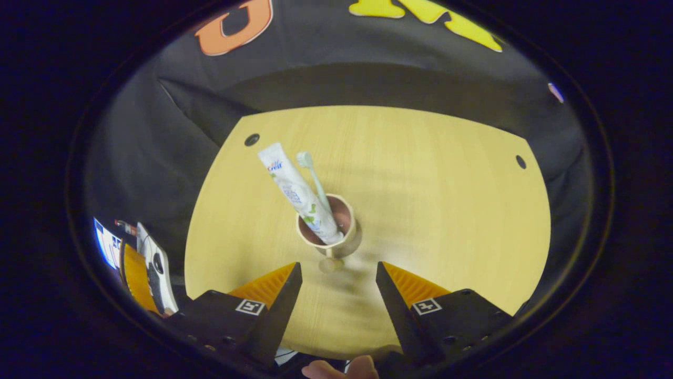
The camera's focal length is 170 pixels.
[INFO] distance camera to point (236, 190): 397 millimetres.
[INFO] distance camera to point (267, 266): 305 millimetres.
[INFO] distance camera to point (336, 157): 402 millimetres.
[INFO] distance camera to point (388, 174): 362 millimetres.
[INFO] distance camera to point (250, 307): 61 millimetres.
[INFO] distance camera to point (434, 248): 275 millimetres.
